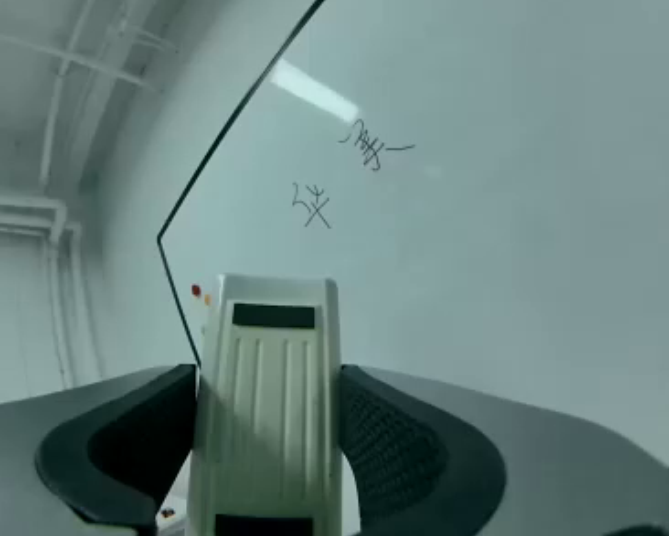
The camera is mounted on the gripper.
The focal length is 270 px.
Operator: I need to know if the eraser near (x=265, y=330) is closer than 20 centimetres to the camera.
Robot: yes
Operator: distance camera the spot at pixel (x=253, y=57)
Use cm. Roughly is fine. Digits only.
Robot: 93
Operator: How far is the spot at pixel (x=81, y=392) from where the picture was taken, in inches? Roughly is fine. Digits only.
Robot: 2
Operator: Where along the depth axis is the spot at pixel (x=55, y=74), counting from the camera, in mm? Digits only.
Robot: 1001
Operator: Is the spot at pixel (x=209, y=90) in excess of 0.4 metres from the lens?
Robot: yes
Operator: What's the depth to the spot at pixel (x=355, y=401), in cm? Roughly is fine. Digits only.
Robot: 9
